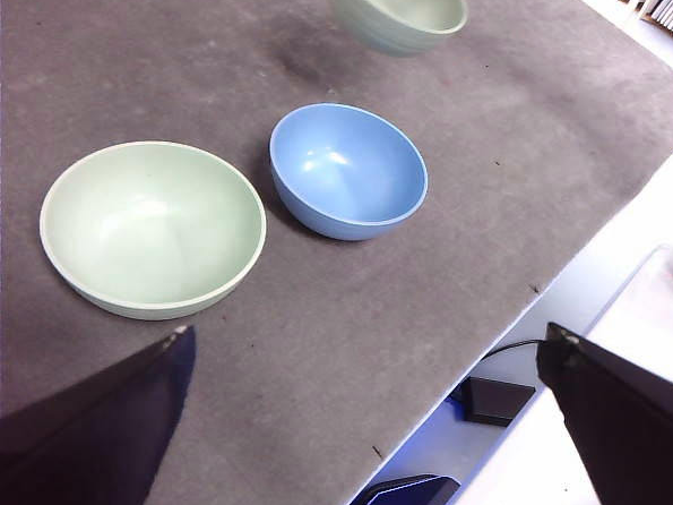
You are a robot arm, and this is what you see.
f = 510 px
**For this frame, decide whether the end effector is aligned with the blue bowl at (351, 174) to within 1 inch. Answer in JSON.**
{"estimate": false}

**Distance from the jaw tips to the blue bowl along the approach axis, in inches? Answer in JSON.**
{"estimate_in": 14.2}

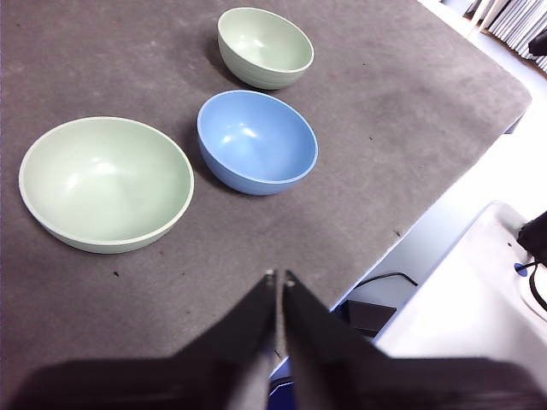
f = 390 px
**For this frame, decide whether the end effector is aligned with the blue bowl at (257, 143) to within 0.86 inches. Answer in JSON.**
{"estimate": false}

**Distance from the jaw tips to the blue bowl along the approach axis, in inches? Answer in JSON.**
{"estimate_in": 14.2}

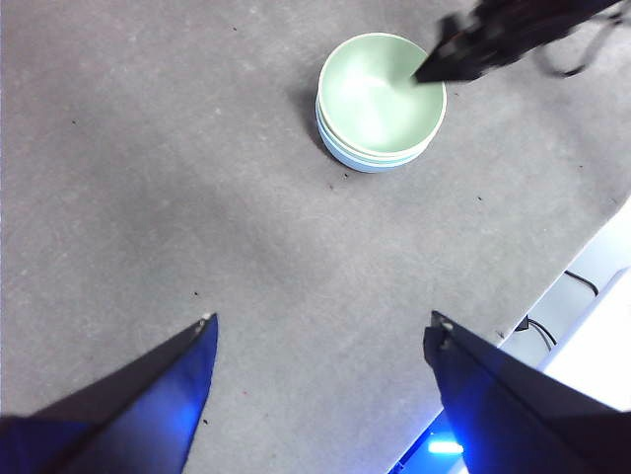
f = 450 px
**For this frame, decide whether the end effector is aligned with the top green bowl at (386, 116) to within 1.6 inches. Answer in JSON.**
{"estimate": false}

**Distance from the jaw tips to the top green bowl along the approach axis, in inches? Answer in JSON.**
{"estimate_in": 17.1}

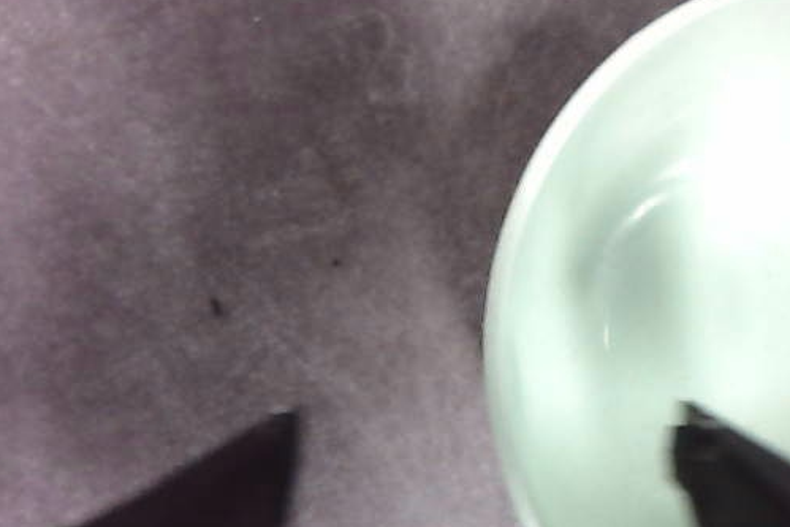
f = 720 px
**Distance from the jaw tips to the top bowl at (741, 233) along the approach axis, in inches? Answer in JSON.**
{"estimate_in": 2.3}

